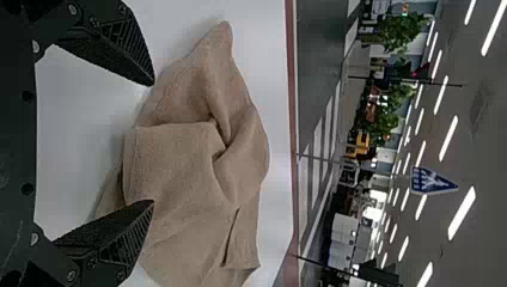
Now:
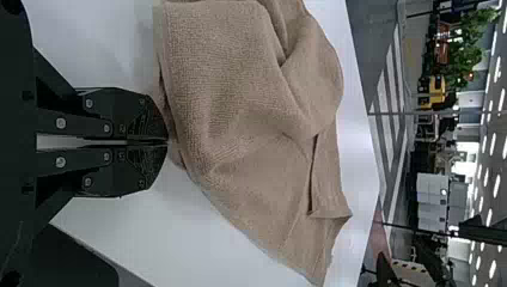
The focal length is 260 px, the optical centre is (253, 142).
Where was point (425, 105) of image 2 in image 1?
[350, 154]
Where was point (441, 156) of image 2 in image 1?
[357, 200]
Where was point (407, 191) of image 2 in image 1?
[323, 229]
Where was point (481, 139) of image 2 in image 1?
[389, 190]
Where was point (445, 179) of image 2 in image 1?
[356, 222]
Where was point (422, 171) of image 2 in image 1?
[339, 212]
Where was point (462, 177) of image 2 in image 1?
[370, 221]
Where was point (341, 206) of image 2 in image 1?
[251, 258]
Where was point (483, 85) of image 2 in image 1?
[396, 146]
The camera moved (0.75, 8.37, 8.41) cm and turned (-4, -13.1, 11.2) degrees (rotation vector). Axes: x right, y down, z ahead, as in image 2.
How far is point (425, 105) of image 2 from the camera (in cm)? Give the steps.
Same point in image 1: (350, 154)
Lens distortion: small
Corrected for the turn = (350, 154) rotated by (4, 13.1, -11.2) degrees = (424, 108)
Parallax in y = 108 - 105 = 3 px, too small to triangulate
Depth ≈ 787.1 cm
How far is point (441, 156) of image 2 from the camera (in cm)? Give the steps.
Same point in image 1: (357, 200)
Lens distortion: small
Corrected for the turn = (357, 200) rotated by (4, 13.1, -11.2) degrees = (442, 158)
Parallax in y = 158 - 156 = 2 px, too small to triangulate
Depth ≈ 867.7 cm
